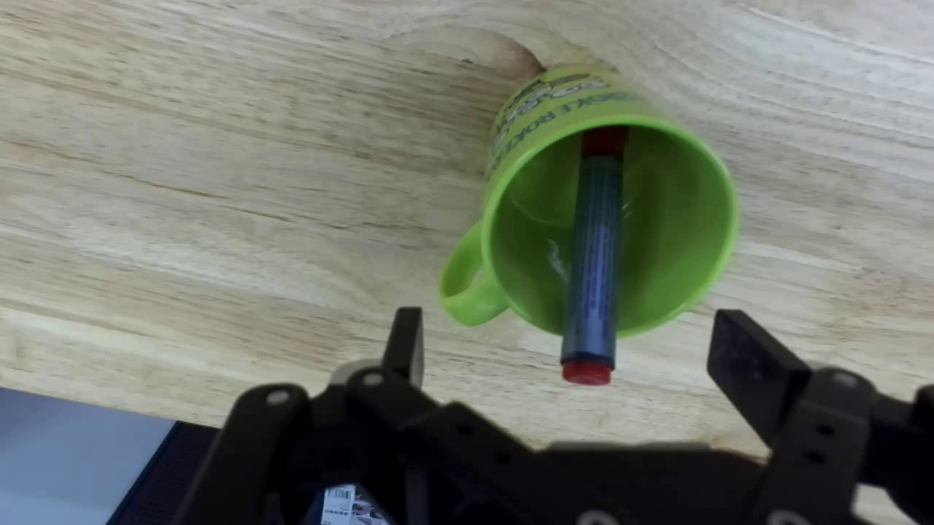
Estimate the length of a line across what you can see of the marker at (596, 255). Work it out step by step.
Actual size ≈ 1.6 cm
Edges: (573, 254), (617, 256)
Apparent size = √((617 − 573)² + (256 − 254)²) = 44 px
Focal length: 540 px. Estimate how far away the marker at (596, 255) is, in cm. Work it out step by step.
Distance from the camera = focal length × actual size / apparent size = 540 × 1.6 / 44 = 19.6 cm
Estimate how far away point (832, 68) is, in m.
0.242
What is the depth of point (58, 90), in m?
0.260
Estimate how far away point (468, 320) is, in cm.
21.7
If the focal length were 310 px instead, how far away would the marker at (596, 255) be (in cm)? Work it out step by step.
Distance from the camera = focal length × actual size / apparent size = 310 × 1.6 / 44 = 11.3 cm
